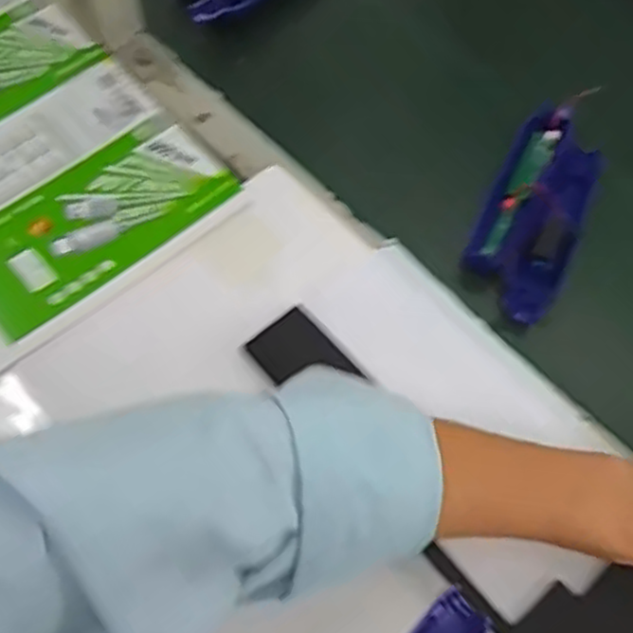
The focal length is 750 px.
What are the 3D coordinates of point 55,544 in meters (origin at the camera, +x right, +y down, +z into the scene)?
(-0.092, 0.080, 0.267)

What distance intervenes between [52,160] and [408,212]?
48.9cm

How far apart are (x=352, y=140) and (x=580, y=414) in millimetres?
489

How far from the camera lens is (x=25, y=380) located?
49.1cm

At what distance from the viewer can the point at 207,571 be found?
12.42 inches

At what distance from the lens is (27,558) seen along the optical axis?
0.26m

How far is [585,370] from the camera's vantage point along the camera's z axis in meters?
0.56

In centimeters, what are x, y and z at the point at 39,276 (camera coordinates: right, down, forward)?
(-19.4, -2.8, 52.6)

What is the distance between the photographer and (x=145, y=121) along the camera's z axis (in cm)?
59.5

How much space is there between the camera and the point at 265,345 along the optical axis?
0.51 m

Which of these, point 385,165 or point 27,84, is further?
point 385,165

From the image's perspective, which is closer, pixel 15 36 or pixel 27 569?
pixel 27 569

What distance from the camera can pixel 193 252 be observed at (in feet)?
1.78

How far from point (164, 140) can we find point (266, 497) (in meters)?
0.36

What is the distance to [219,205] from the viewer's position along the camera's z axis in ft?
1.85

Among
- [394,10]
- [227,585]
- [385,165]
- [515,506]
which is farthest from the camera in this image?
[385,165]

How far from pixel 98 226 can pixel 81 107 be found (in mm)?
117

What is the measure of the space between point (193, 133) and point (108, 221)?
0.344 ft

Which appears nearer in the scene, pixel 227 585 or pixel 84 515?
pixel 84 515

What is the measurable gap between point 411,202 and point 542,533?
61.5 centimetres

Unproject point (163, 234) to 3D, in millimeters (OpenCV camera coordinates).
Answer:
(-112, -60, 547)

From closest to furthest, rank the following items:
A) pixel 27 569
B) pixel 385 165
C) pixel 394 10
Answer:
pixel 27 569
pixel 394 10
pixel 385 165

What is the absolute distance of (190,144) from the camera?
583mm
